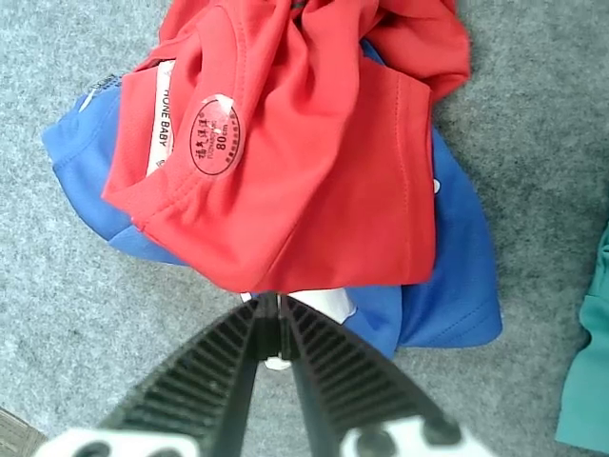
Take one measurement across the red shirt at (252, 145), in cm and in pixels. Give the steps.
Actual size ≈ 15.3 cm
Edges: (116, 145), (430, 145)
Size in pixels = 430 - 116 = 314 px
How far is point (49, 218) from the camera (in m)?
0.314
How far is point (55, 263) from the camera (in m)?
0.313
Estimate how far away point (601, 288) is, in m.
0.242
